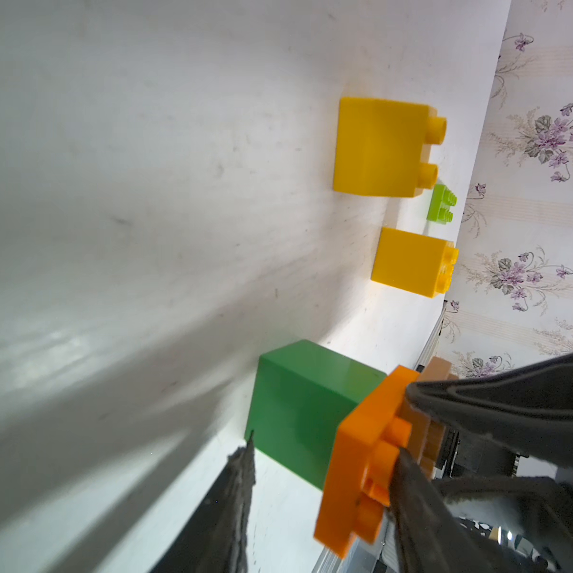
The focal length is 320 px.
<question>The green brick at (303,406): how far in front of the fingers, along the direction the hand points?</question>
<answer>The green brick at (303,406): 1.5cm.</answer>
